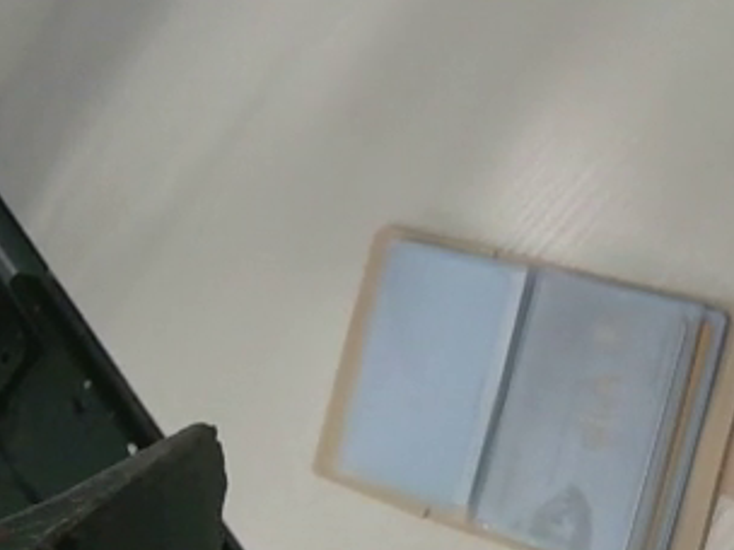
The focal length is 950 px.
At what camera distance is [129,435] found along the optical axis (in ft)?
1.486

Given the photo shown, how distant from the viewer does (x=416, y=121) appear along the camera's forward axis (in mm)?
393

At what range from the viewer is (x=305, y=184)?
0.420 meters

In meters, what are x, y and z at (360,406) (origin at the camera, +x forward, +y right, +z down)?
(0.383, -0.002, 0.053)

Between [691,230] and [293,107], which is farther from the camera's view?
[293,107]

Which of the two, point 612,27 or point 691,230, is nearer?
point 691,230

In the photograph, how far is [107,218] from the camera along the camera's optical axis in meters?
0.487

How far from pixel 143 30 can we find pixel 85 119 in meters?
0.055

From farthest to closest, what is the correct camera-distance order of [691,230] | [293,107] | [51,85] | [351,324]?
[51,85]
[293,107]
[351,324]
[691,230]

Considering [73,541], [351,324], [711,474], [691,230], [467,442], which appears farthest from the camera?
[351,324]

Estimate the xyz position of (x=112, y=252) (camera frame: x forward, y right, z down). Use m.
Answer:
(0.481, -0.121, -0.010)

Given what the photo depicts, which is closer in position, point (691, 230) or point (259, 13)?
point (691, 230)

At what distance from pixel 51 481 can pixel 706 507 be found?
31.2 centimetres

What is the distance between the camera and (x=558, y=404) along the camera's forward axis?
12.95 inches

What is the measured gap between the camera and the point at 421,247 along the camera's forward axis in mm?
379

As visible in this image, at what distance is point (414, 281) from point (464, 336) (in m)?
0.033

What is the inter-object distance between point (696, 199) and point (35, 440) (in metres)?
0.335

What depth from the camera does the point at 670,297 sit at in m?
0.317

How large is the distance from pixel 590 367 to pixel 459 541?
83 mm

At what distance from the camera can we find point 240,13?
1.516 ft

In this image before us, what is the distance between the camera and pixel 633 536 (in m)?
0.304

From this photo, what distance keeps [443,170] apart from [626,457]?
0.138 metres

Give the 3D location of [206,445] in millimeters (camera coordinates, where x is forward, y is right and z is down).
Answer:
(142, -23, 25)
